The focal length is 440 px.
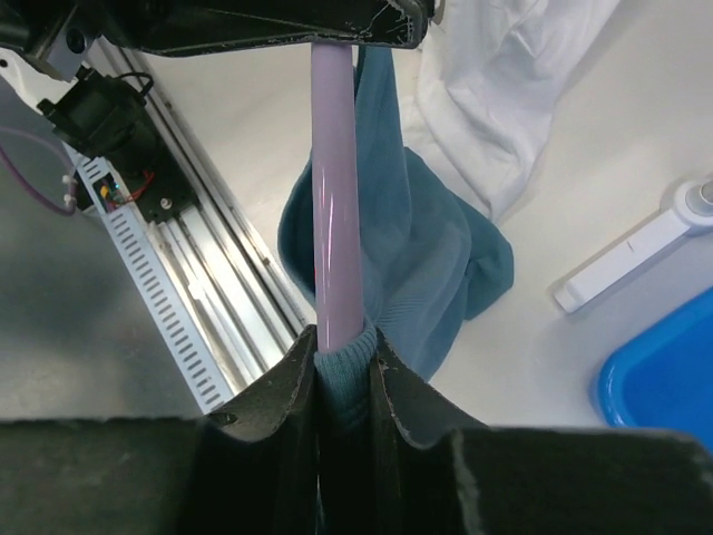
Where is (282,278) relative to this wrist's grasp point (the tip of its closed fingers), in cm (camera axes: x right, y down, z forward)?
(-8.3, -1.2, 36.2)

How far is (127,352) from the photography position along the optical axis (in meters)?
0.51

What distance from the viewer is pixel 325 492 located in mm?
103

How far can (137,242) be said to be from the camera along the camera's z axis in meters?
0.54

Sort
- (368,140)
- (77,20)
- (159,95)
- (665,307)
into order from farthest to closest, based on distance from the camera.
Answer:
(159,95)
(665,307)
(368,140)
(77,20)

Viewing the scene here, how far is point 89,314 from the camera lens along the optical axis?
1.715 feet

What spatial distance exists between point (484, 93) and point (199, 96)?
0.37 m

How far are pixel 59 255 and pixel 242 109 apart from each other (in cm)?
29.8

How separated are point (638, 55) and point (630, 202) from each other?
0.19m

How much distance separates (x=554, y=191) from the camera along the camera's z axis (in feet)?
1.63

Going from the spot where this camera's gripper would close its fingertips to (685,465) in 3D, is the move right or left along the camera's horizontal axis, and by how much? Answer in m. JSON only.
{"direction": "right", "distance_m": 0.028}

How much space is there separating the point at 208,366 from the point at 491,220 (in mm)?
358

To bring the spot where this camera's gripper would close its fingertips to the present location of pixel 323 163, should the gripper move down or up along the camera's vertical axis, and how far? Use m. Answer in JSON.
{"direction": "up", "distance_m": 0.050}

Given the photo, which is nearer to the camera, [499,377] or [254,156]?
[499,377]

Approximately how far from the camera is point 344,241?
0.12 m

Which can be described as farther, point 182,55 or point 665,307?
point 665,307

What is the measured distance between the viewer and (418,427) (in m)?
0.07

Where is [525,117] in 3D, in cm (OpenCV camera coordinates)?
(19.2, -17.5, 49.4)

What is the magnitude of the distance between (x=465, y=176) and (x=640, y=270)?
0.21 metres

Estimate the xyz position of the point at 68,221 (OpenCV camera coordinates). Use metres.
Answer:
(-0.372, -0.065, 0.558)

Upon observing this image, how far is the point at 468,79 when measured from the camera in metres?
0.45

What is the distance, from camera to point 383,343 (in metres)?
0.12

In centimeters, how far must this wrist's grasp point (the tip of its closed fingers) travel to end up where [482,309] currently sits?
34.5

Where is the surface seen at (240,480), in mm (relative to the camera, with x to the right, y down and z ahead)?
(-11, 21, 43)

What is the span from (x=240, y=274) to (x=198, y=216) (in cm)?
9.5

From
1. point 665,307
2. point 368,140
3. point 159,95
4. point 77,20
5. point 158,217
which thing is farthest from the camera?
point 159,95

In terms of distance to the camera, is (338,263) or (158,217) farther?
(158,217)
